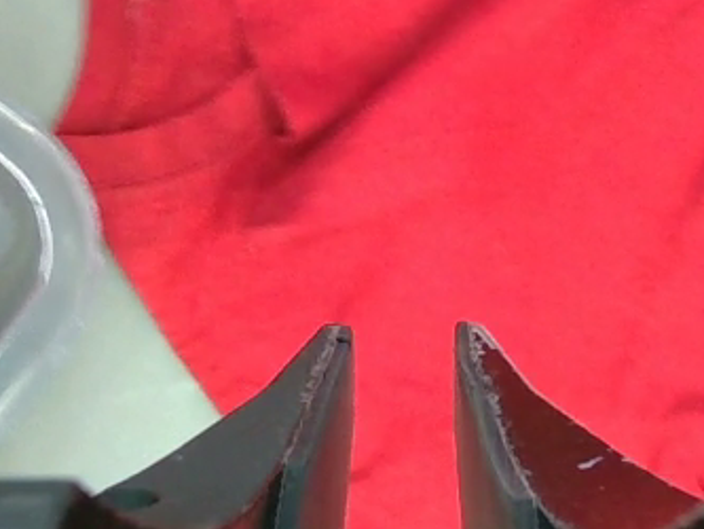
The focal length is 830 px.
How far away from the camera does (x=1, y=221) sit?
29.8 cm

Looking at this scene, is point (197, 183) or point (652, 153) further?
point (652, 153)

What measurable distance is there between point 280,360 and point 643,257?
0.515 ft

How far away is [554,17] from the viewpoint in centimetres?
31.5

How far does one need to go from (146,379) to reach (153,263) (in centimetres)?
4.6

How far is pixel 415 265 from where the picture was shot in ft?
1.068

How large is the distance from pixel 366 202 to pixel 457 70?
0.200 feet

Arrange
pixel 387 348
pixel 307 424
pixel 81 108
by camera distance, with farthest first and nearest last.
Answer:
pixel 387 348 → pixel 81 108 → pixel 307 424

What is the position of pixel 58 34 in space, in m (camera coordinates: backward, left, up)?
(-0.290, 0.102, 0.080)

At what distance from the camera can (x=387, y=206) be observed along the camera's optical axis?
31.9cm

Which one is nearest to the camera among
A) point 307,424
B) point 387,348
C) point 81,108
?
point 307,424

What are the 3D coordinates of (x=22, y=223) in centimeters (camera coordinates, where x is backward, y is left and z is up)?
(-29.9, 11.7, 1.5)

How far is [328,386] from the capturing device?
4.47 inches

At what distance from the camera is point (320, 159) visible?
0.309 meters

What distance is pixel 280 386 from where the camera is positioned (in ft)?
0.366

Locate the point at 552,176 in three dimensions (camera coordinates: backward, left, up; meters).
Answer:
(-0.327, -0.081, 0.035)

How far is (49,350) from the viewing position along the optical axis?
22.5cm

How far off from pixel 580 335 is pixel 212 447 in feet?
0.909

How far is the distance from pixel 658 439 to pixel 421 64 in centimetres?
19.3

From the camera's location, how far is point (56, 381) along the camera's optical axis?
0.312m

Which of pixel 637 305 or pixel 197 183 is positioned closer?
pixel 197 183

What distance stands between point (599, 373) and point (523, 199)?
0.276 ft

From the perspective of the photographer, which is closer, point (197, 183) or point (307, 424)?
point (307, 424)
